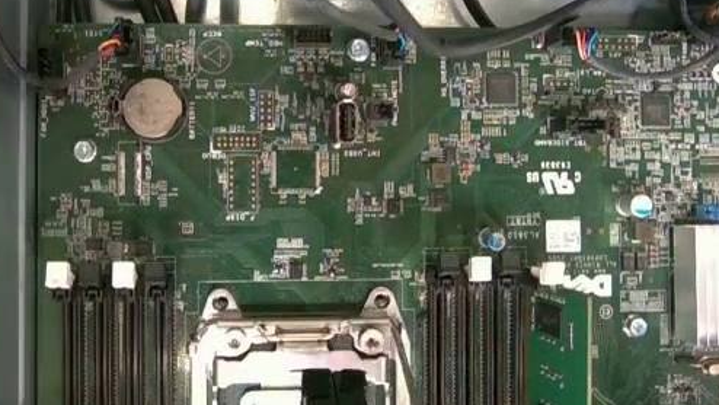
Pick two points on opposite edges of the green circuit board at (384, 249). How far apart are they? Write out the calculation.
Real size ≈ 22.6 cm
Opposite edges: (37, 231), (671, 264)
Size in the image = √((671 - 37)² + (264 - 231)²) = 635 px
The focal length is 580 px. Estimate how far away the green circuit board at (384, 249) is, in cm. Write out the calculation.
Distance from the camera = focal length · real size / size in the image = 580 · 22.6 / 635 = 20.6 cm
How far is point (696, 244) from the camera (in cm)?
19.7
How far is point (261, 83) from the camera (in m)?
0.20
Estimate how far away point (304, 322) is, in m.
0.20
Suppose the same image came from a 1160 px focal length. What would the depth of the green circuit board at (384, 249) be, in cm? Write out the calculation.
Distance from the camera = focal length · real size / size in the image = 1160 · 22.6 / 635 = 41.3 cm
